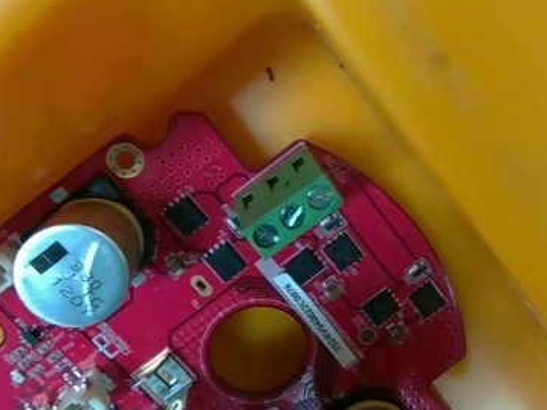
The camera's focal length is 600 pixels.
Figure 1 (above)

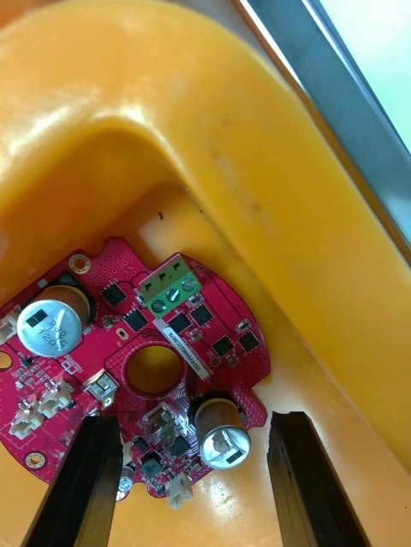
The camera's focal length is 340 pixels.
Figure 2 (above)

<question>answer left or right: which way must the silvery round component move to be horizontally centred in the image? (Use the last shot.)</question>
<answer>right</answer>
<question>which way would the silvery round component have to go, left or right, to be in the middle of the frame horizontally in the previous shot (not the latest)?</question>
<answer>right</answer>
